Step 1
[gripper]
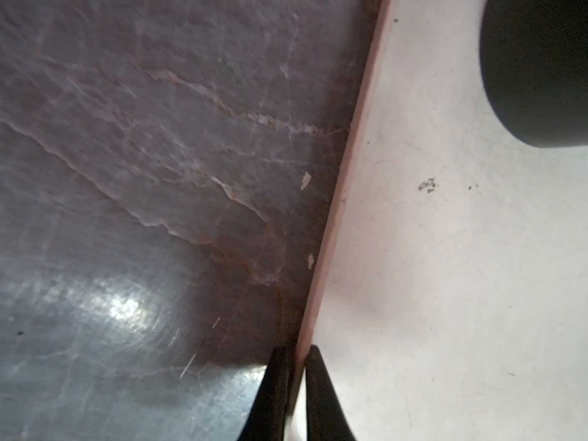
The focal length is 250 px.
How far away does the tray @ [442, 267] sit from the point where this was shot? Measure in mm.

Approximately 109 millimetres.

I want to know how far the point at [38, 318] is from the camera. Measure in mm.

Approximately 79 millimetres.

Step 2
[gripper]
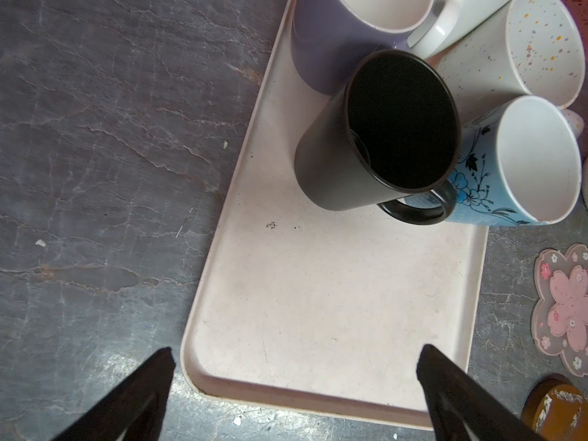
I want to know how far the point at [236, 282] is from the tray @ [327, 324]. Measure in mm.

Approximately 89 millimetres.

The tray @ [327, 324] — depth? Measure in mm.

Approximately 224 millimetres.

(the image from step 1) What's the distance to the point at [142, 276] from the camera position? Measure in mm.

Approximately 84 millimetres.

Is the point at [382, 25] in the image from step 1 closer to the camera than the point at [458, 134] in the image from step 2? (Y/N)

Y.

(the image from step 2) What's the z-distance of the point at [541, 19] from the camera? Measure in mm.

Approximately 205 millimetres.

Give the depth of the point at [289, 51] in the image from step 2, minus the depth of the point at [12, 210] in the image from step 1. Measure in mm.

157 millimetres.

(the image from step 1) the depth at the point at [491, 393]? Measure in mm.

Approximately 129 millimetres.

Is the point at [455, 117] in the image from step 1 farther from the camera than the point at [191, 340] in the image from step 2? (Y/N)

N.

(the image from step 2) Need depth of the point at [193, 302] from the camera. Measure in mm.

Approximately 197 millimetres.

